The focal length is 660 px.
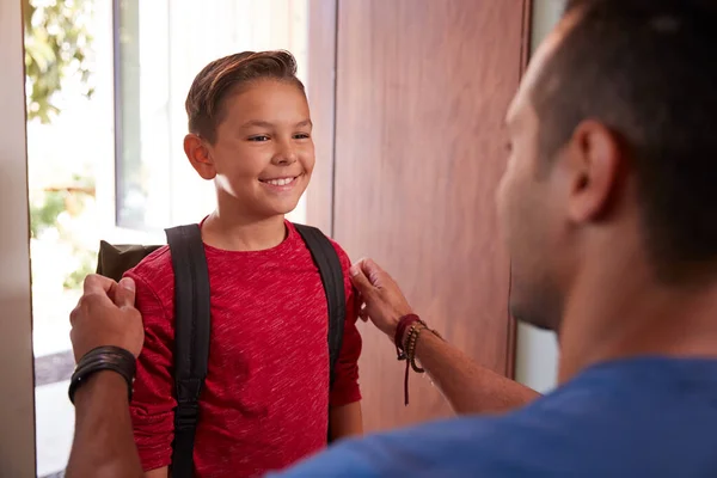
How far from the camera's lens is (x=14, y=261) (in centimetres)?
147

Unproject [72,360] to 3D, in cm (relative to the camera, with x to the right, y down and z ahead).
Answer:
(-87, 37, 200)

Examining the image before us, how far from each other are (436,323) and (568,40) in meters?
1.64

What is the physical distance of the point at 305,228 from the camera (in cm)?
133

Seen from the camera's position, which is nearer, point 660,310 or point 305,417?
point 660,310

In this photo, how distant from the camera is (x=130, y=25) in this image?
3.14 m

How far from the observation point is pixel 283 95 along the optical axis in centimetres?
120

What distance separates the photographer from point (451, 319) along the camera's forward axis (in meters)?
2.11

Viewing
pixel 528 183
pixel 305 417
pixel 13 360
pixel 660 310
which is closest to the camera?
pixel 660 310

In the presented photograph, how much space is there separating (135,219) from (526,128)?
110 inches

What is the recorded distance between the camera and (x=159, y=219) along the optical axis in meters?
3.20

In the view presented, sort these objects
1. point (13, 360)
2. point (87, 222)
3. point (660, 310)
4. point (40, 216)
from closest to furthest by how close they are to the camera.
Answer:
point (660, 310), point (13, 360), point (40, 216), point (87, 222)

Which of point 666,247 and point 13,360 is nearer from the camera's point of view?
point 666,247

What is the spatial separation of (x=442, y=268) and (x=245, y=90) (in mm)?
1117

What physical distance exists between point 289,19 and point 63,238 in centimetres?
131

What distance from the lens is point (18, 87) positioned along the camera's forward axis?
1.44m

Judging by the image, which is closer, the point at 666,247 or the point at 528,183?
the point at 666,247

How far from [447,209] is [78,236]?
1209mm

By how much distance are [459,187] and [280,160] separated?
3.23 ft

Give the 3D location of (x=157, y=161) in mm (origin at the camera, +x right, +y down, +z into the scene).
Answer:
(-983, -376, 3209)

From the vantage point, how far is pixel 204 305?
1.11 metres

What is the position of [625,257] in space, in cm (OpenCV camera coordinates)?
(21, 1, 51)

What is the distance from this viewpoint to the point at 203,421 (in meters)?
1.12
